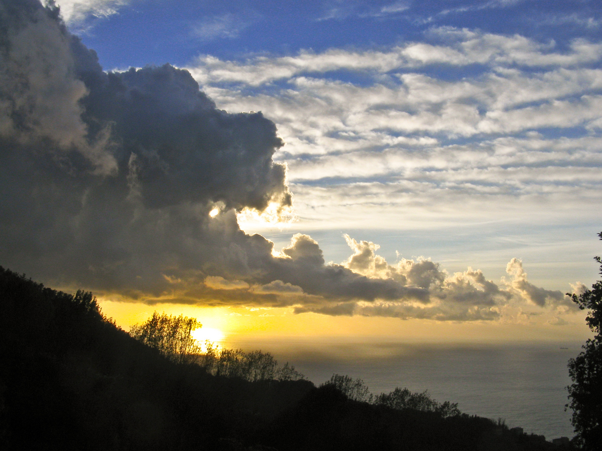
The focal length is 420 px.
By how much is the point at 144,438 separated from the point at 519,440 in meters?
49.0

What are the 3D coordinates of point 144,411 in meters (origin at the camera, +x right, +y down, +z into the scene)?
(-14.01, 16.72, 37.97)

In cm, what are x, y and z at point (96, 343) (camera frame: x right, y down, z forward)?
(-2666, 1536, 5522)

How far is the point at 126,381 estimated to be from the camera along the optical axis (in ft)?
152

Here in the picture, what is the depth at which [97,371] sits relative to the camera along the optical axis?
139 feet

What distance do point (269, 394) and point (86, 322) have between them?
34467mm

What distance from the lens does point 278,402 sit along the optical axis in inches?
2611

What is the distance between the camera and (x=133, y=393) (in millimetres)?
42594

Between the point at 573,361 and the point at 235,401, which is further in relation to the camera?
the point at 235,401

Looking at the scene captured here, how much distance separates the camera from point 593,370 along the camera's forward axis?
27.2m

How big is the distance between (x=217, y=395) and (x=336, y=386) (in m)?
19.7

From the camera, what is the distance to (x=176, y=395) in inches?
1874

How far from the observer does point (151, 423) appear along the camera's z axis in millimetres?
36469

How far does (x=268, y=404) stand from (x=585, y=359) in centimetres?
4936

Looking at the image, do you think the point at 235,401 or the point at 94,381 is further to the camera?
the point at 235,401

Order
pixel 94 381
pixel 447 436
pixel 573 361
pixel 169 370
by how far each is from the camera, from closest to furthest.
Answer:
pixel 573 361 → pixel 94 381 → pixel 447 436 → pixel 169 370

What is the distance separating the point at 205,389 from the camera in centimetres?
5800

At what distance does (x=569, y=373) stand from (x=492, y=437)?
33859 mm

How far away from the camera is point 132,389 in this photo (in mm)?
43719

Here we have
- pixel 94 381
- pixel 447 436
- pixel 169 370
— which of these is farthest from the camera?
pixel 169 370

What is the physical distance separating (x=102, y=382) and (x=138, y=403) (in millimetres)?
6238

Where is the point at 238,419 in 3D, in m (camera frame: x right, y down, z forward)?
(-6.94, 21.51, 46.97)

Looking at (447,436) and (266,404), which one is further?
(266,404)
